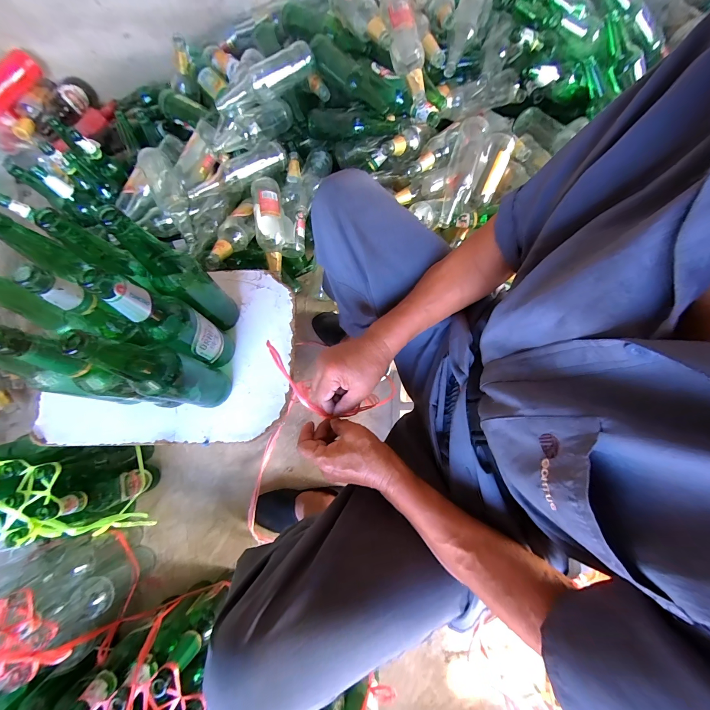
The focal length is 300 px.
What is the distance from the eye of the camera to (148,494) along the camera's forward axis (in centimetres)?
73.6

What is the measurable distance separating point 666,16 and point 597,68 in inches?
16.79

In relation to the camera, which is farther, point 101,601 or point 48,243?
point 101,601

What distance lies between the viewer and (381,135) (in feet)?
2.443

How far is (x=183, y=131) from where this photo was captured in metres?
0.808

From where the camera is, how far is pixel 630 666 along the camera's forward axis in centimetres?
18.2

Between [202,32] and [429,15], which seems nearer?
[429,15]

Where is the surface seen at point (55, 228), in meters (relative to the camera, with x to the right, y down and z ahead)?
(-0.324, -0.137, 0.324)

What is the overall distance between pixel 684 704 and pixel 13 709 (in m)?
0.946

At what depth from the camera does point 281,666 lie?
0.872 ft

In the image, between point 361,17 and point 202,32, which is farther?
point 202,32

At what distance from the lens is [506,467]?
0.880 feet

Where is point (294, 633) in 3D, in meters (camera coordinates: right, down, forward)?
(-0.056, 0.257, 0.276)

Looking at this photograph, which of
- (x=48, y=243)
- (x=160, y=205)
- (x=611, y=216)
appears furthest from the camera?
(x=160, y=205)

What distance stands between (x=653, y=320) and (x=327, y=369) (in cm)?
29.9

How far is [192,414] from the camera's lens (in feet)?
1.692

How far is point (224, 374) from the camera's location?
0.522m

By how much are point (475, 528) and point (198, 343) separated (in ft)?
1.409

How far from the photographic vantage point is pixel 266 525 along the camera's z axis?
69.5cm

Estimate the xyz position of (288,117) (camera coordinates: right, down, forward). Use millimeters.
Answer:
(-169, -606, 762)

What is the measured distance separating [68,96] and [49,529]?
1.160m

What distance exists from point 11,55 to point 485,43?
121.2 cm

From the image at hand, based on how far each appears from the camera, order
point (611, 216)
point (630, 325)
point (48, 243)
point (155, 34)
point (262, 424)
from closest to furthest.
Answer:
point (630, 325) → point (611, 216) → point (48, 243) → point (262, 424) → point (155, 34)
